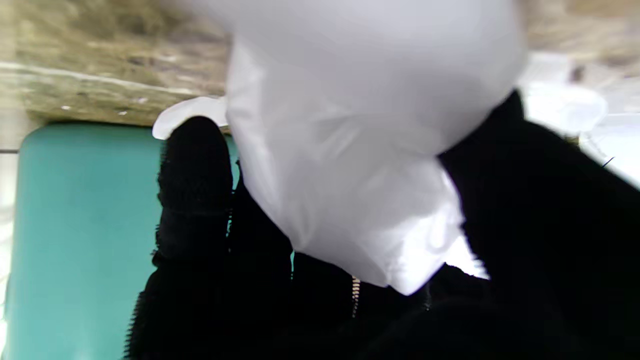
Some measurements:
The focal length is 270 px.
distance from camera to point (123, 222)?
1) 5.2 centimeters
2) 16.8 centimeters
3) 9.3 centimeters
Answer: 2)
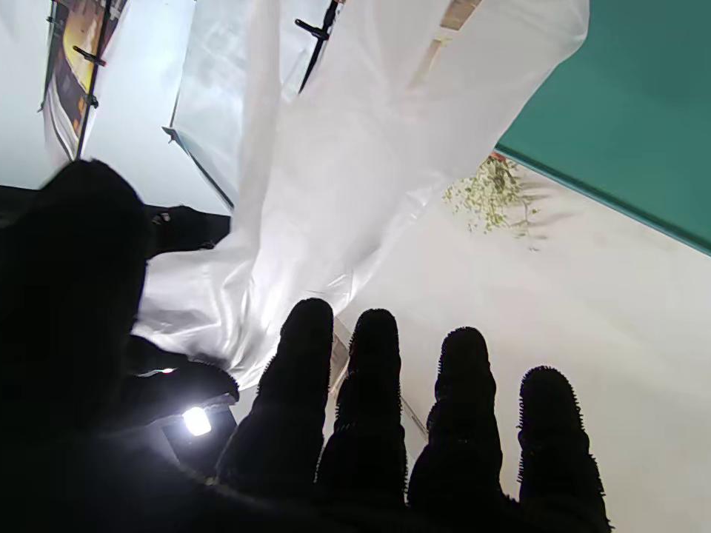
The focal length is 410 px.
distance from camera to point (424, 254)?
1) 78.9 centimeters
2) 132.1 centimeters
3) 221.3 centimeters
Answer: 1)
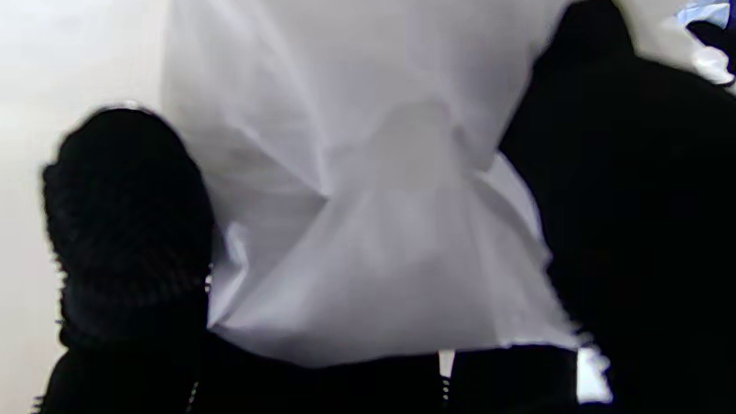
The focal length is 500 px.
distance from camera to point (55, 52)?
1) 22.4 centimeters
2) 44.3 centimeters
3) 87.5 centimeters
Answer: 2)
